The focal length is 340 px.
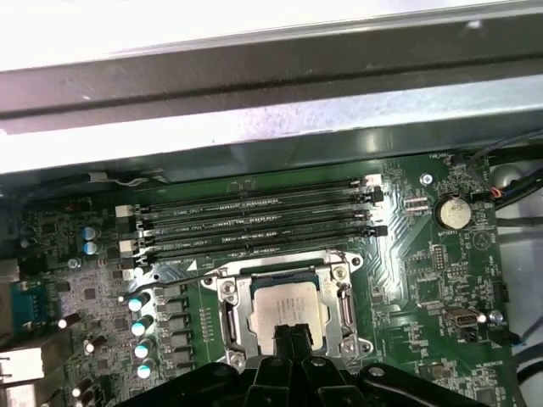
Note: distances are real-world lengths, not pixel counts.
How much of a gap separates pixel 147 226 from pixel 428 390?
0.169m

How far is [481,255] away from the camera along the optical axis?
21.9 centimetres

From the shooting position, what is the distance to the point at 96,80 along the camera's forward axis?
0.202ft

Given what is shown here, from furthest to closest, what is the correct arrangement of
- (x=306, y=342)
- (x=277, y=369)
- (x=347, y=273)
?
(x=347, y=273), (x=306, y=342), (x=277, y=369)

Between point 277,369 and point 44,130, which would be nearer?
point 44,130

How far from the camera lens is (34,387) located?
0.599ft

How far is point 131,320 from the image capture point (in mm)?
211

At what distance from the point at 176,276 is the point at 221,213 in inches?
1.94

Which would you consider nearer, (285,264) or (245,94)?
(245,94)

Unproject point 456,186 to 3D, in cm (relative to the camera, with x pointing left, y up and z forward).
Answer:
(-12.2, 1.4, 21.8)

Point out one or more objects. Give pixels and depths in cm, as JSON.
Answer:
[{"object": "coin battery", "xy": [451, 212], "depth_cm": 21.2}, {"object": "metal-framed socket", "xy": [230, 315], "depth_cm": 20.9}, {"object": "cpu", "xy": [288, 307], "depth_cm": 20.6}]

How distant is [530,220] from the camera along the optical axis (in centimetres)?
23.6

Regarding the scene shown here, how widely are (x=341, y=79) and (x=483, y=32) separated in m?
0.029

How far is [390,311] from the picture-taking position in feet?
0.710

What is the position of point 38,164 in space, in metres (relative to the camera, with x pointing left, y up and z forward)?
(0.044, 0.008, 0.063)

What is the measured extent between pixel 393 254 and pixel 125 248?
0.165m

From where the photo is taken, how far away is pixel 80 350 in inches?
8.29

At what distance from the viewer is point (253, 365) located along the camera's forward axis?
4.47 inches
